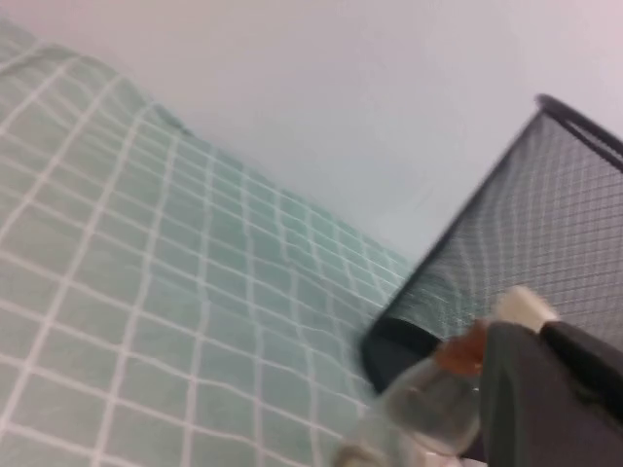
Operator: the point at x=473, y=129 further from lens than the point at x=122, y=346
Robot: yes
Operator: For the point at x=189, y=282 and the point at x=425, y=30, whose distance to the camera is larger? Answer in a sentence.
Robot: The point at x=425, y=30 is further.
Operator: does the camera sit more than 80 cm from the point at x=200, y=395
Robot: no
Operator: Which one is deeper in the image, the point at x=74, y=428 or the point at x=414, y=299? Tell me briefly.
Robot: Looks like the point at x=414, y=299.
